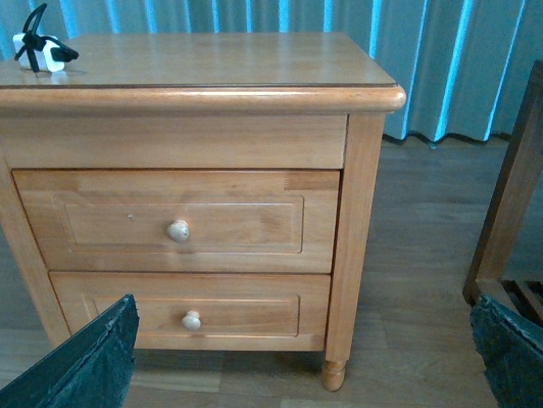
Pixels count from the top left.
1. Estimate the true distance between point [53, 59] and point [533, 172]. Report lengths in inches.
28.6
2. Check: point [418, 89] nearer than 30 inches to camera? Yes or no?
no
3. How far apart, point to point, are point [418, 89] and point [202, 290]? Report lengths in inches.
50.5
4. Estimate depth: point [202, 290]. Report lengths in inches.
21.3
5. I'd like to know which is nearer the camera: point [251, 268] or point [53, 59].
point [53, 59]
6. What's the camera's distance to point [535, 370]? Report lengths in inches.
3.1
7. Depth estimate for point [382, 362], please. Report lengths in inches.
27.8
